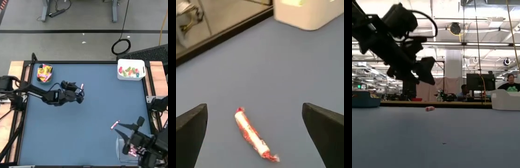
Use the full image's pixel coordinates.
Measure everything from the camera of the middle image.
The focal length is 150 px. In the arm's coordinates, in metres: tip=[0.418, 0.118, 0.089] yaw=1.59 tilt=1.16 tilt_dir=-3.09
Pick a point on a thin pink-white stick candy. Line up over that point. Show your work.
Thin pink-white stick candy: at (251, 138)
Spot straight below the gripper: (255, 158)
Gap right in the image ≈ -0.003 m
Gap up in the image ≈ 0.019 m
Image right, in the arm's axes = (cos(yaw), sin(yaw)) = (cos(1.59), sin(1.59)) = (-0.019, 1.000)
Image up, in the arm's axes = (-sin(yaw), cos(yaw)) = (-1.000, -0.019)
Move = gap right * image right + gap up * image up = -0.003 * (-0.019, 1.000) + 0.019 * (-1.000, -0.019) = (-0.019, -0.003) m
Goal = tip + move = (0.418, 0.118) + (-0.019, -0.003) = (0.399, 0.115) m
Length of the move = sqrt((-0.019)^2 + (-0.003)^2) = 0.019 m
Lined up before the move (within 0.02 m)? 0.019 < 0.02, so yes
